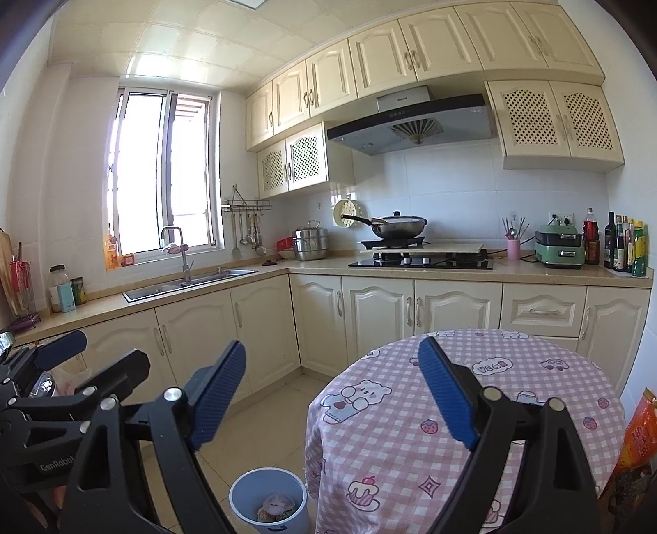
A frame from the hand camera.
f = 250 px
[request] Give me the depth of the spot at pixel (x=263, y=327). Report lengths in m.
[reply] Somewhere near 1.43 meters.
[request] Estimate the depth separation of the spot at pixel (x=305, y=259) relative to the spot at pixel (x=222, y=345). Report lengths in m.
[reply] The spot at pixel (x=305, y=259) sits 0.66 meters further back.
[request] How far are the spot at pixel (x=222, y=345) and the spot at pixel (x=471, y=302) from each other? Report lengths in m.
[reply] Around 1.21 meters, point to point.
[request] Depth of the spot at pixel (x=306, y=140) from the viewer? Report lengths in m.
[reply] About 1.63 meters from the camera.
[request] How far would I have to move to get from the spot at pixel (x=305, y=259) to the spot at pixel (x=263, y=327) in a straight line? Report lengths in m.
[reply] Roughly 0.65 meters.
[request] Tell me: the spot at pixel (x=459, y=251) or the spot at pixel (x=292, y=133), which is nearer the camera?
[reply] the spot at pixel (x=459, y=251)
[request] Camera-to-spot at pixel (x=471, y=302) range? Report lengths in m.
[reply] The depth is 0.94 meters.
